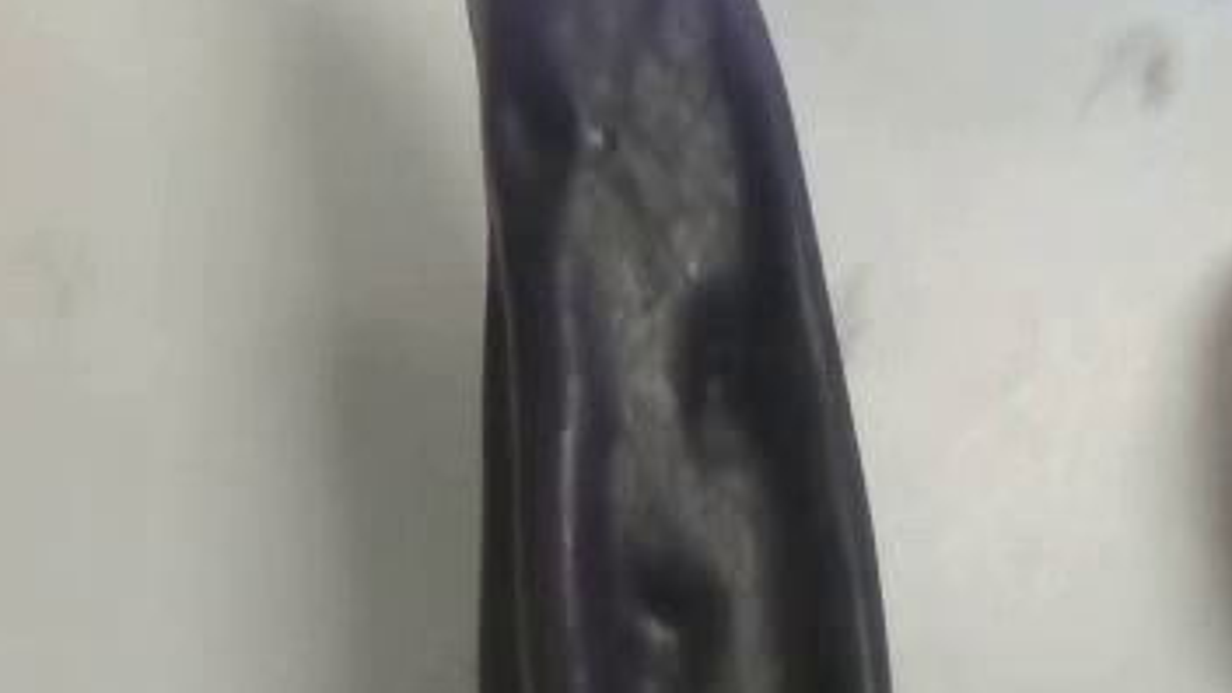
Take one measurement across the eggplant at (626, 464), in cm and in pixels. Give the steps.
True size ≈ 3.0 cm
Opposite edges: (485, 474), (856, 450)
Apparent size = √((856 − 485)² + (474 − 450)²) = 372 px
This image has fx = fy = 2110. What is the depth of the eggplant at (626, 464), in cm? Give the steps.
Distance from the camera = focal length × true size / apparent size = 2110 × 3.0 / 372 = 17.0 cm
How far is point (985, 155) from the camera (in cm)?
26.9
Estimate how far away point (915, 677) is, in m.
0.256
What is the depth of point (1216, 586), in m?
0.259
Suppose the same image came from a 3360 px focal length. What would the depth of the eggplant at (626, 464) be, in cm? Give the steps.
Distance from the camera = focal length × true size / apparent size = 3360 × 3.0 / 372 = 27.1 cm
